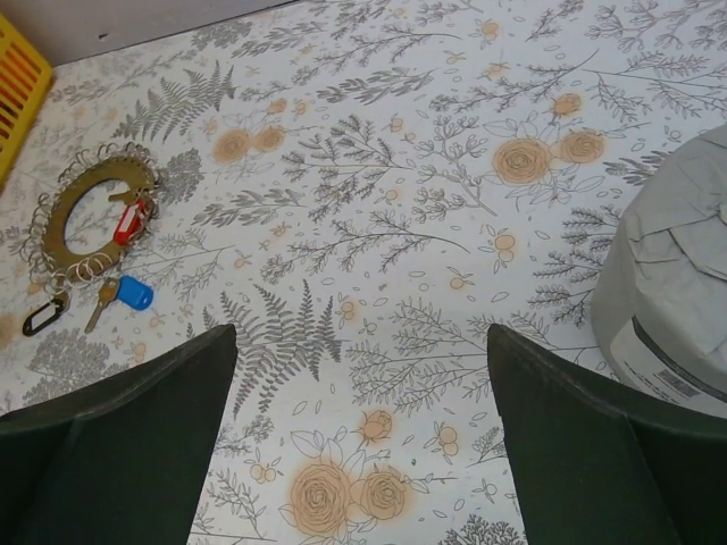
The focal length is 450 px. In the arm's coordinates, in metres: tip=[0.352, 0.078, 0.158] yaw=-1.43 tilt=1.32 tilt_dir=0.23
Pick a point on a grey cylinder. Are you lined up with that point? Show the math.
Grey cylinder: pixel (670, 307)
Going straight down, the gripper lands at: (437, 402)
Error right in the picture ~ 0.103 m
Error up in the picture ~ 0.011 m
Picture right, in the arm's axes = (cos(yaw), sin(yaw)) = (cos(-1.43), sin(-1.43)) = (0.140, -0.990)
Picture up, in the arm's axes = (-sin(yaw), cos(yaw)) = (0.990, 0.140)
Move = error right * picture right + error up * picture up = 0.103 * (0.140, -0.990) + 0.011 * (0.990, 0.140) = (0.025, -0.100) m
Target = tip + move = (0.352, 0.078) + (0.025, -0.100) = (0.377, -0.022) m
Length of the move = sqrt(0.025**2 + (-0.100)**2) = 0.103 m
Lined up (within 0.02 m)? 0.103 >= 0.02, so no
